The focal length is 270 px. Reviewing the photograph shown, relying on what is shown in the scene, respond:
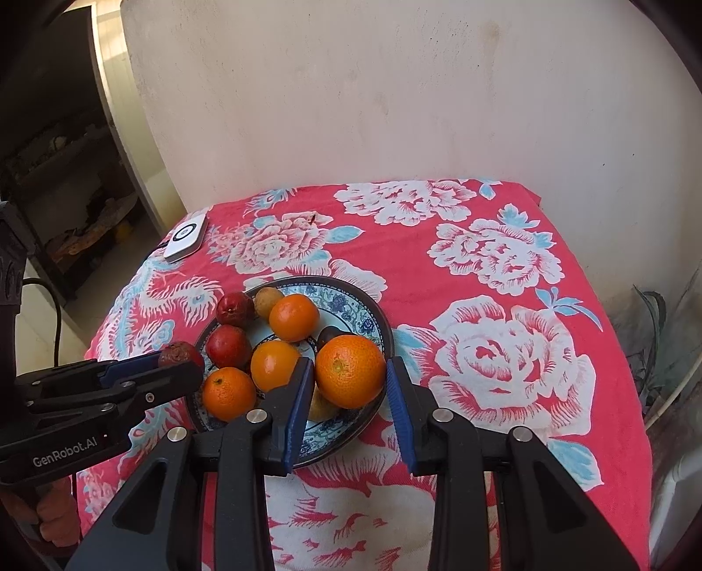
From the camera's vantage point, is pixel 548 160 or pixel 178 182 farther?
pixel 178 182

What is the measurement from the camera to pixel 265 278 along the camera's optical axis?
0.243 m

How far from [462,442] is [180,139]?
486 millimetres

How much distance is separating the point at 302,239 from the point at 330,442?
21.1cm

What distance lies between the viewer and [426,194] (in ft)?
1.022

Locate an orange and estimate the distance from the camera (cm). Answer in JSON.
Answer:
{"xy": [350, 371], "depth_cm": 10.9}

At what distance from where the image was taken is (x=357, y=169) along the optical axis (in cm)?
34.0

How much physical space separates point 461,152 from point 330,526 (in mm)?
395

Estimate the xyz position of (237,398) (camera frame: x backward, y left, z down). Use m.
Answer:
(-0.135, 0.065, 0.058)

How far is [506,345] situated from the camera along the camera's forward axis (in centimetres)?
15.6

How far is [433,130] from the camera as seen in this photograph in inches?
11.21

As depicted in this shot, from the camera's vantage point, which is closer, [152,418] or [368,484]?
[368,484]

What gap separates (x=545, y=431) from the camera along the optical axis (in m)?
0.111

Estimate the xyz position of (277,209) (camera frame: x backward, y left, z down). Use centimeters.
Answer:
(-34.1, 10.0, -11.5)

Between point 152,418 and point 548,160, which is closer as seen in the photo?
point 152,418

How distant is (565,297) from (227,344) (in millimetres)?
257

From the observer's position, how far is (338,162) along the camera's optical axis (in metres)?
0.335

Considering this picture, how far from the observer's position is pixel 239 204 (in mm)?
375
